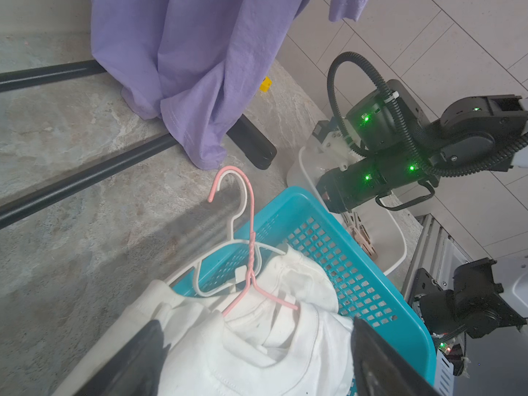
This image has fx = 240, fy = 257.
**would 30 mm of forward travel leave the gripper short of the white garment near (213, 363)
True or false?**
true

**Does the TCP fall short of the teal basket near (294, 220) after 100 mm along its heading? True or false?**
true

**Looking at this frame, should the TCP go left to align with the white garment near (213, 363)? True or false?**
true

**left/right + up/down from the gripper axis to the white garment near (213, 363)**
32 mm left, 95 mm down

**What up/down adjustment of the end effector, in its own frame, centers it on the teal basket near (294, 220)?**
107 mm down

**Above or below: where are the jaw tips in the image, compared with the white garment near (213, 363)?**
above

